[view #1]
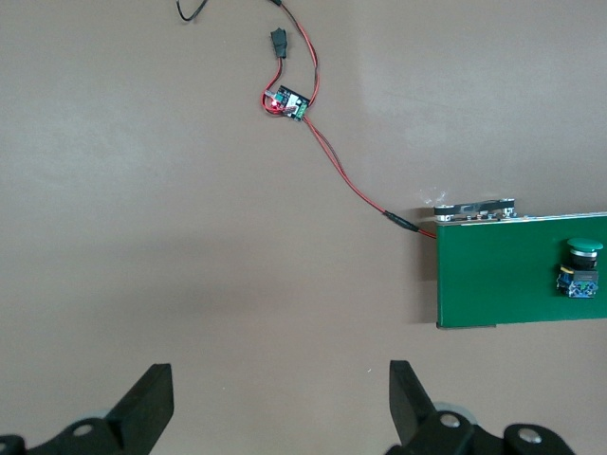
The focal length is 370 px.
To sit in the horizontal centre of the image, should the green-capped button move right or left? left
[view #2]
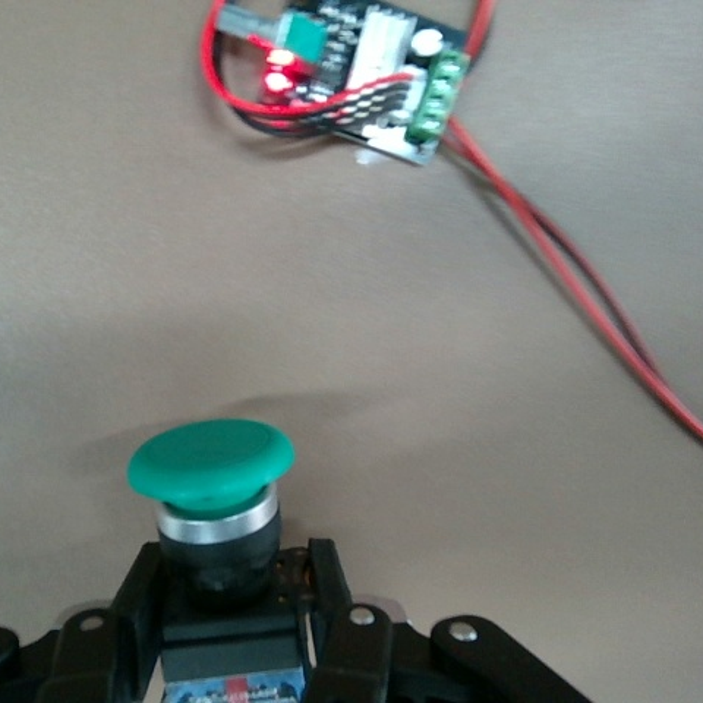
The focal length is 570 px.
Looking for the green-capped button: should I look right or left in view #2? left
